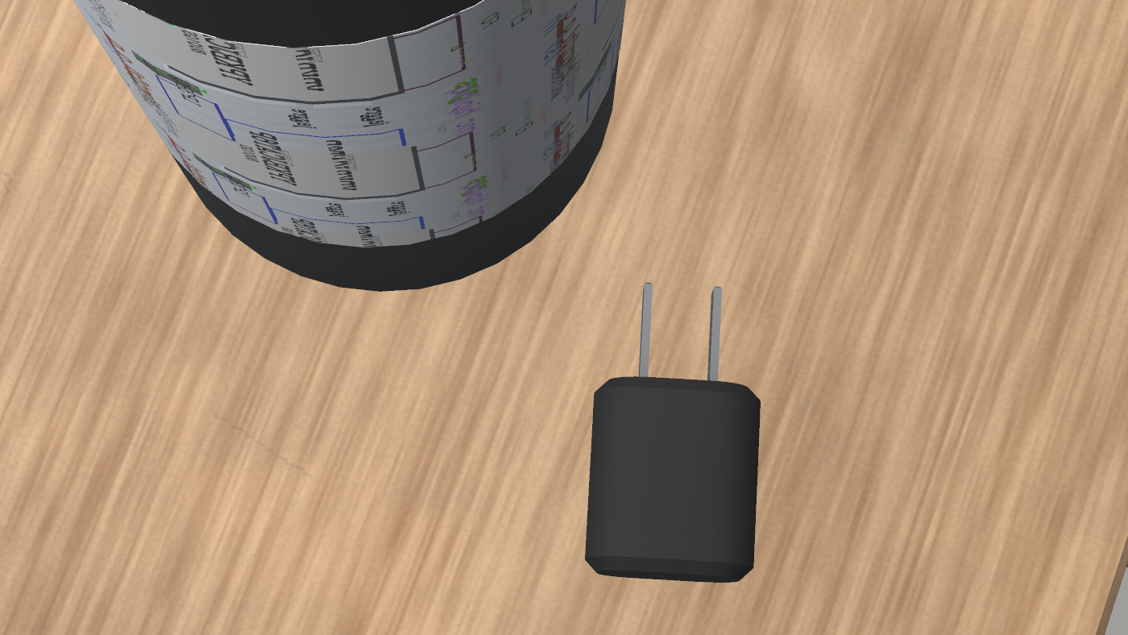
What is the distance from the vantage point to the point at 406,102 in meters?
0.307

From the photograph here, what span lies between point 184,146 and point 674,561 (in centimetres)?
11.3

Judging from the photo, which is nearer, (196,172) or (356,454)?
(196,172)

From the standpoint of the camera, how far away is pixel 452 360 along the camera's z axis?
42.7cm

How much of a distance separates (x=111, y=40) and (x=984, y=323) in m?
0.188

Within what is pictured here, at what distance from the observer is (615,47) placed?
1.252 feet

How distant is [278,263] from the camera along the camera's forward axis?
0.428m

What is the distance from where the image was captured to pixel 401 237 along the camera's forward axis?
38.4 centimetres

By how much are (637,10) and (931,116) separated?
2.36 inches

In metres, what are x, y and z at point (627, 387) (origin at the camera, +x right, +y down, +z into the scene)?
(0.011, 0.012, 0.405)

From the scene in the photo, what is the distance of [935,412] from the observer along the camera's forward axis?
426 millimetres

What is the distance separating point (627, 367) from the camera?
42.7 centimetres

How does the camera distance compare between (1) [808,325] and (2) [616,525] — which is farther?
(1) [808,325]

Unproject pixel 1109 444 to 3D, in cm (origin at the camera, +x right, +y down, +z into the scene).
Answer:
(10.2, 2.4, 42.6)

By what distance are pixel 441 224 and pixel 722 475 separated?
0.068 metres

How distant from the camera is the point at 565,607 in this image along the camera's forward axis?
1.375 feet

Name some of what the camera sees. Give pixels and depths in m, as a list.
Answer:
- charger (673, 471): 0.401 m

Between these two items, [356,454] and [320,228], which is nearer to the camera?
[320,228]
